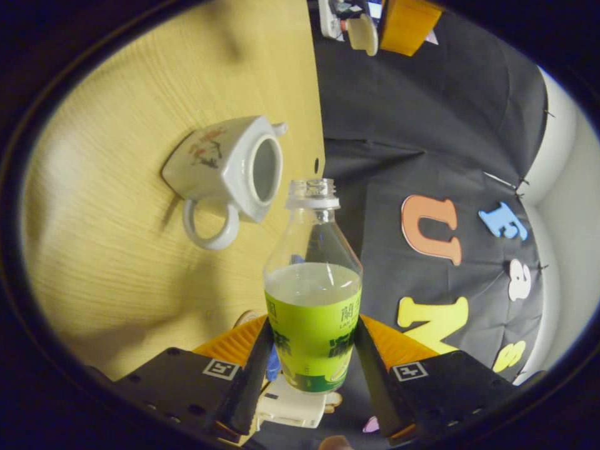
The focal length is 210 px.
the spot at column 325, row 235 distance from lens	10.3 cm
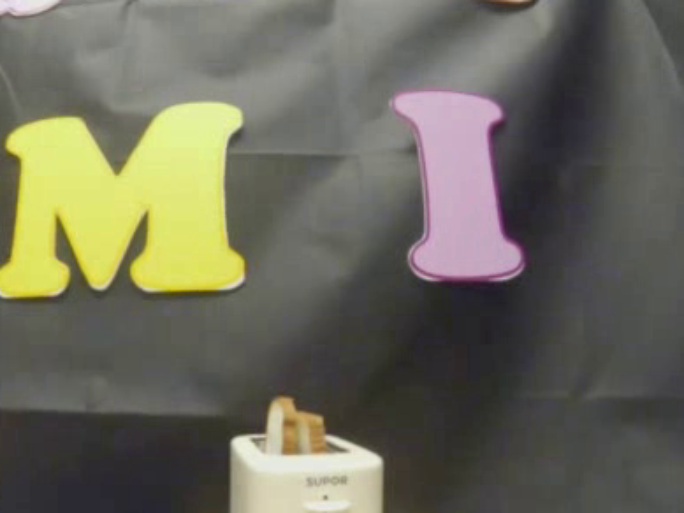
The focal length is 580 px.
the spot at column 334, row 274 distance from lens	64.5 cm
